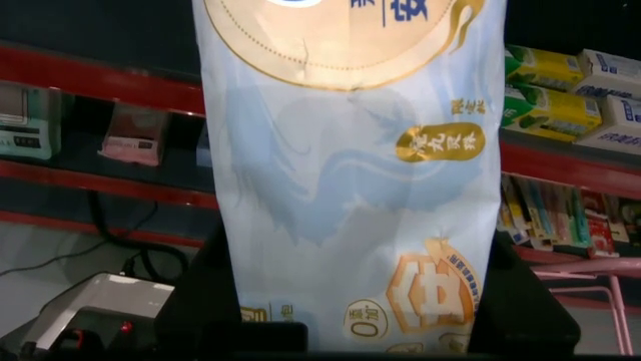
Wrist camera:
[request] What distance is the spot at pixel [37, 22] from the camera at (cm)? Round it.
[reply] Approximately 35 cm.
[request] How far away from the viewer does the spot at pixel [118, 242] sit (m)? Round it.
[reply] It's 1.11 m away.
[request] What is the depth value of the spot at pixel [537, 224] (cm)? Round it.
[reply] It's 78 cm away.
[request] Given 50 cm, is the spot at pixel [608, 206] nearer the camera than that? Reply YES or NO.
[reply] NO.
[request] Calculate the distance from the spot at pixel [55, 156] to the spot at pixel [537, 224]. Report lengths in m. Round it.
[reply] approx 1.09 m
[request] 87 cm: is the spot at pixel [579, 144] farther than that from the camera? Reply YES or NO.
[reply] NO.
